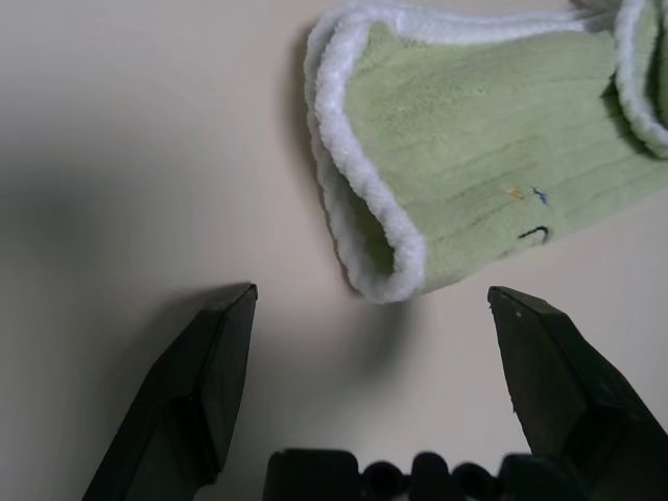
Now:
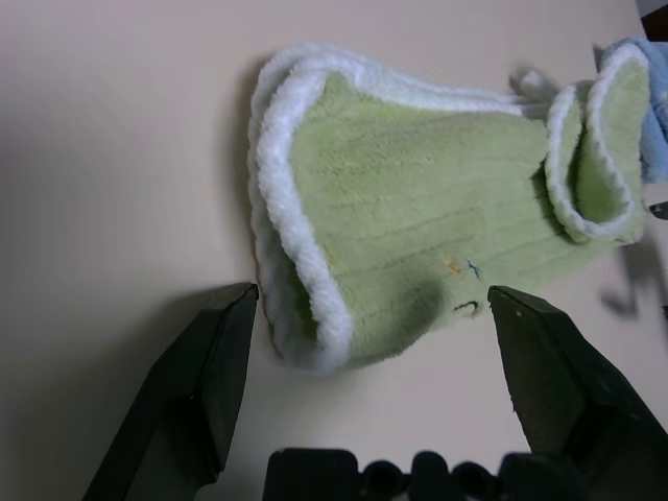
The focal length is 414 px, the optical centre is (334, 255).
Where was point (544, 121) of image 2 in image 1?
[611, 31]
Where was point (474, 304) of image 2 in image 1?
[543, 229]
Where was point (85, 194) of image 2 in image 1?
[180, 169]
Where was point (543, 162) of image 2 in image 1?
[613, 76]
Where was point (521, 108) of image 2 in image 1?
[583, 22]
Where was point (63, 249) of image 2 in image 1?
[170, 216]
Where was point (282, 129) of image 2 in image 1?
[335, 84]
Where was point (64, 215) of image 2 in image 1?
[167, 188]
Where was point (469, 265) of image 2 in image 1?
[534, 192]
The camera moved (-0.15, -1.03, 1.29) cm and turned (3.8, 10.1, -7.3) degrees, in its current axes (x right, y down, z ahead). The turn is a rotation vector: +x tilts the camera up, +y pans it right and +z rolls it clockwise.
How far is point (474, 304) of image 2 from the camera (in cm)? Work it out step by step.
Same point in image 1: (543, 229)
Lens distortion: small
Corrected for the turn = (543, 229) rotated by (-3.8, -10.1, 7.3) degrees = (458, 278)
Parallax in y = 278 − 304 = -26 px
Pixels from centre = 278 − 255 = 23 px
Depth = (focal length × move down − pixels from centre × move ahead) / parallax = (414 × (-1.03) − 23 × 1.29) / (-26) = (-426.42 − 29.67) / (-26) = -456.09 / (-26) = 17.5 cm
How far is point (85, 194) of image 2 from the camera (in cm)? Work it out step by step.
Same point in image 1: (180, 169)
Lens distortion: small
Corrected for the turn = (180, 169) rotated by (-3.8, -10.1, 7.3) degrees = (105, 166)
Parallax in y = 166 − 194 = -28 px
Pixels from centre = 166 − 255 = -89 px
Depth = (focal length × move down − pixels from centre × move ahead) / parallax = (414 × (-1.03) − (-89) × 1.29) / (-28) = (-426.42 − (-114.81)) / (-28) = -311.61 / (-28) = 11.1 cm
